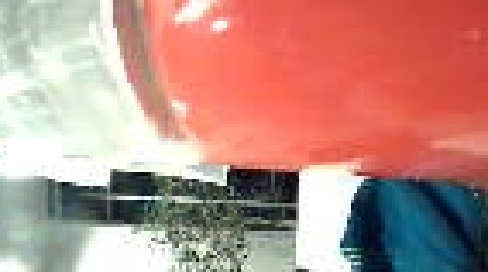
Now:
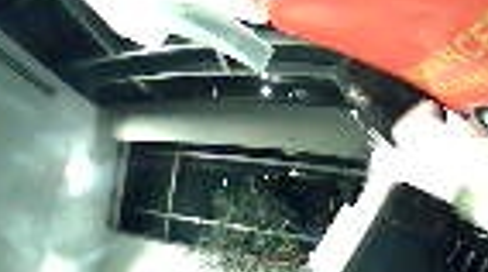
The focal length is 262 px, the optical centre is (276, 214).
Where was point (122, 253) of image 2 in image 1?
[69, 245]
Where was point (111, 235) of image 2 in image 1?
[56, 229]
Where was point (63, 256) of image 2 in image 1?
[15, 261]
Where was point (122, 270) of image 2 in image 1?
[72, 262]
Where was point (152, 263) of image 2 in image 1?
[101, 249]
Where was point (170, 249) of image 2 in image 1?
[116, 232]
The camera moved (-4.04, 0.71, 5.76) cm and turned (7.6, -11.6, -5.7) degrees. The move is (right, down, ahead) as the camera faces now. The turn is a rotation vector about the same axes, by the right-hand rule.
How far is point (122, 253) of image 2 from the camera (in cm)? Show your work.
Match in image 1: (69, 245)
Lens distortion: too large to triangulate
Depth: about 399.6 cm
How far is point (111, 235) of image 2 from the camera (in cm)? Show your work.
Match in image 1: (56, 229)
Lens distortion: too large to triangulate
Depth: about 407.4 cm
